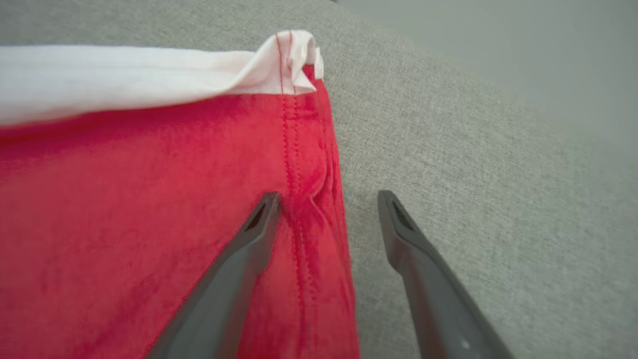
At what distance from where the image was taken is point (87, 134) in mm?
101

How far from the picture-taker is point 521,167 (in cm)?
14.2

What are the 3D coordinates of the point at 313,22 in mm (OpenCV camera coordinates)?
(-2, -98, 151)

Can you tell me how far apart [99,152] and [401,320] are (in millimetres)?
145

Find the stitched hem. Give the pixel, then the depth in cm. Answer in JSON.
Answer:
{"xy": [292, 149], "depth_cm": 11.3}

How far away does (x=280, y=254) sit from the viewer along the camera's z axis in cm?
9.8

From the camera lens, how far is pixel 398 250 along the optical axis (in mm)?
83

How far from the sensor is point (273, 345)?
83 millimetres

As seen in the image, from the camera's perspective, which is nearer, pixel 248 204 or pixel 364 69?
pixel 248 204

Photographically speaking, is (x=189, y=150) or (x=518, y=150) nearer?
(x=189, y=150)

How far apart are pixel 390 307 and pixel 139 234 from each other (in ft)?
0.346

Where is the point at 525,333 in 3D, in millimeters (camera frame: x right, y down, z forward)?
(97, 72, 108)

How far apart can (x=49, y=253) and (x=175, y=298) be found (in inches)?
2.03

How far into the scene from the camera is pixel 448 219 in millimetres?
119

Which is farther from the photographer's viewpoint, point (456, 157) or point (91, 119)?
point (456, 157)

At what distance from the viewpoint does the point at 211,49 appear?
12.6 centimetres

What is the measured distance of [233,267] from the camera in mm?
69

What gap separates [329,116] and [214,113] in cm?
5.5
